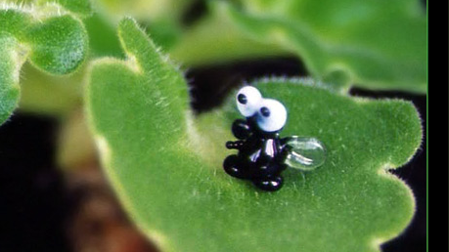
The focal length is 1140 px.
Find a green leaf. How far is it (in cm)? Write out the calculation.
Position in the image: (237, 216)
Opposite edges: (87, 107), (381, 242)
Size in the image = √((381 - 87)² + (242 - 107)²) = 324 px
Physical size ≈ 3.4 cm
Distance from the camera = focal length · physical size / size in the image = 1140 · 3.4 / 324 = 12.0 cm
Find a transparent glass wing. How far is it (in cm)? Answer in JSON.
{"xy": [304, 152], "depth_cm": 12.6}
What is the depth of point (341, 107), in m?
0.133
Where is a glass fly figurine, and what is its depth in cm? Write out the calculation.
Position in the image: (267, 143)
Opposite edges: (237, 93), (304, 170)
Size in the image = √((304 - 237)² + (170 - 93)²) = 102 px
Physical size ≈ 1.1 cm
Distance from the camera = focal length · physical size / size in the image = 1140 · 1.1 / 102 = 12.3 cm
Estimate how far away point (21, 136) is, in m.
0.165
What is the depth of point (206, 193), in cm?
11.9
